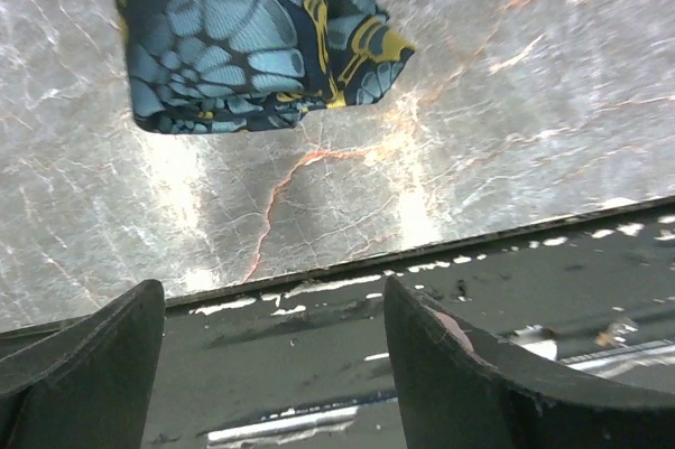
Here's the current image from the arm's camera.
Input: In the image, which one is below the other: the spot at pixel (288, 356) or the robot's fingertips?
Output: The spot at pixel (288, 356).
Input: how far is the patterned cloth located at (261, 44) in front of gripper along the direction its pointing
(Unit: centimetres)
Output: 3 cm.
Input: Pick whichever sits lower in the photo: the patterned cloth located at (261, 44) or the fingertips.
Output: The fingertips.
